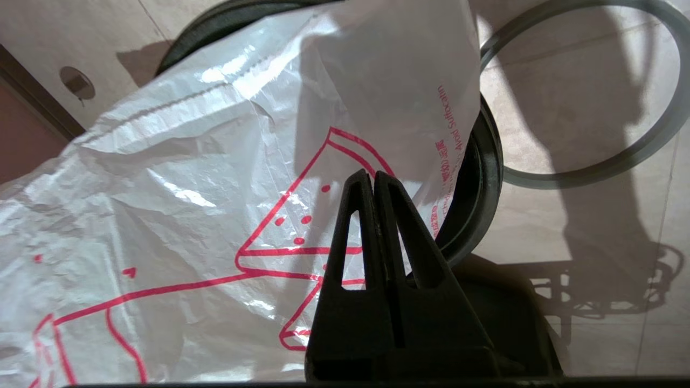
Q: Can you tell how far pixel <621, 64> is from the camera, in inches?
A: 15.3 inches.
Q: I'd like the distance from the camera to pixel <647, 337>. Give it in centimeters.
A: 70.6 centimeters.
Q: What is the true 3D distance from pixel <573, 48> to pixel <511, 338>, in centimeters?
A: 46.5 centimeters.
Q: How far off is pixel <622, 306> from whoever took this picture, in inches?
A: 26.1 inches.
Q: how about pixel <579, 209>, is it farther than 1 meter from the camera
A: No.
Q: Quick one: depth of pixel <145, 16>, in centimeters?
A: 48.6 centimeters.
